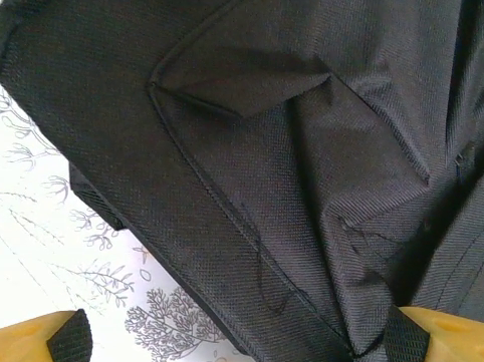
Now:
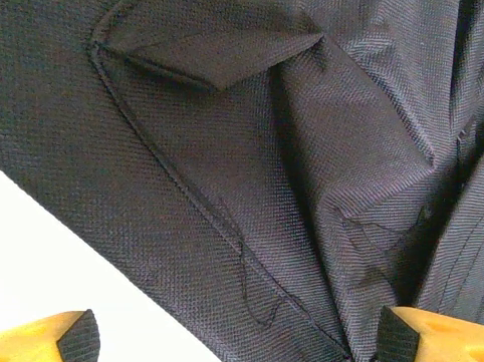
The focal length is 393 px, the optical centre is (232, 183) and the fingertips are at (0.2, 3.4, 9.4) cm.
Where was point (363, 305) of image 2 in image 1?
[361, 301]
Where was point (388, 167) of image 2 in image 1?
[385, 185]
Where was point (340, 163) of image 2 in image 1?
[343, 179]
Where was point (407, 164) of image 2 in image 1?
[403, 183]
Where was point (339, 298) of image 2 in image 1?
[340, 293]
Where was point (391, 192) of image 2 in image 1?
[389, 206]
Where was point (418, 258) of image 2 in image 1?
[415, 265]
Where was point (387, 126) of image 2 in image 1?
[385, 150]
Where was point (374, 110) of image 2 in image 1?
[373, 136]
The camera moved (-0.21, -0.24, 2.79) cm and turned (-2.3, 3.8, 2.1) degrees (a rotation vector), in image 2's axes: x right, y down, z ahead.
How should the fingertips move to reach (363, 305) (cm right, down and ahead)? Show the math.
Same point in image 1: (361, 301)
Lens distortion: small
Corrected for the turn = (361, 301) rotated by (2.3, -3.8, -2.1) degrees = (335, 278)
Shift in x = 335 - 363 = -28 px
Pixels from centre = 335 - 232 = 103 px
Depth = (focal length * move right - pixels from centre * move ahead) / shift = (393 * (-0.21) - 103 * 2.79) / (-28) = (-82.53 - 287.37) / (-28) = -369.9 / (-28) = 13.2 cm
Right of the camera = (x - centre x) * depth / focal length = (363 - 232) * 13.2 / 393 = 4.4 cm
Down from the camera = (y - centre y) * depth / focal length = (305 - 183) * 13.2 / 393 = 4.1 cm
From the fingertips = (right, down, depth) - fingertips = (4.4, 4.1, 13.2) - (0.2, 3.4, 9.4) = (4.2, 0.7, 3.8) cm
Between the fingers? no
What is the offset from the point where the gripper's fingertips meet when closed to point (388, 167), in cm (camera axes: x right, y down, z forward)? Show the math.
Same point in image 1: (385, 185)
Lens distortion: small
Corrected for the turn = (385, 185) rotated by (2.3, -3.8, -2.1) degrees = (356, 164)
Shift in x = 356 - 388 = -32 px
Pixels from centre = 356 - 232 = 124 px
Depth = (focal length * move right - pixels from centre * move ahead) / shift = (393 * (-0.21) - 124 * 2.79) / (-32) = (-82.53 - 345.96) / (-32) = -428.49 / (-32) = 13.4 cm
Right of the camera = (x - centre x) * depth / focal length = (388 - 232) * 13.4 / 393 = 5.3 cm
Down from the camera = (y - centre y) * depth / focal length = (167 - 183) * 13.4 / 393 = -0.5 cm
From the fingertips = (right, down, depth) - fingertips = (5.3, -0.5, 13.4) - (0.2, 3.4, 9.4) = (5.1, -3.9, 4.0) cm
Between the fingers? no
